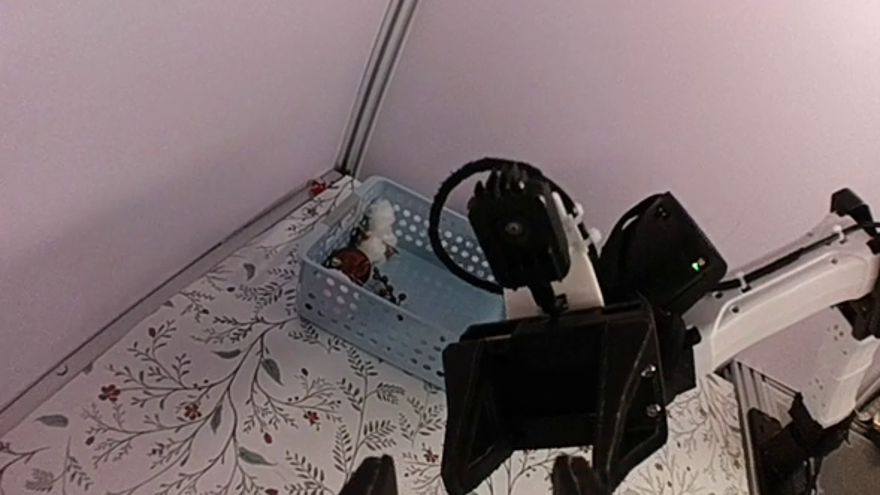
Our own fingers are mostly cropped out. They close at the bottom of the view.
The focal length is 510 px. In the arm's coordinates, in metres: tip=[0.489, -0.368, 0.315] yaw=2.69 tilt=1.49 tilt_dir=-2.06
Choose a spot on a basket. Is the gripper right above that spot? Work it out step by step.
Basket: pixel (410, 332)
Spot straight below the gripper: below the image
Offset right in the image: about 0.033 m
Offset up in the image: about 0.301 m
Image right, in the arm's axes = (cos(yaw), sin(yaw)) = (cos(2.69), sin(2.69)) = (-0.900, 0.436)
Image up, in the arm's axes = (-sin(yaw), cos(yaw)) = (-0.436, -0.900)
Move = offset right * image right + offset up * image up = 0.033 * (-0.900, 0.436) + 0.301 * (-0.436, -0.900) = (-0.161, -0.257) m
Target = tip + move = (0.489, -0.368) + (-0.161, -0.257) = (0.328, -0.625) m
Distance to move = sqrt((-0.161)^2 + (-0.257)^2) = 0.303 m
Lined up (within 0.02 m)? 0.303 >= 0.02, so no
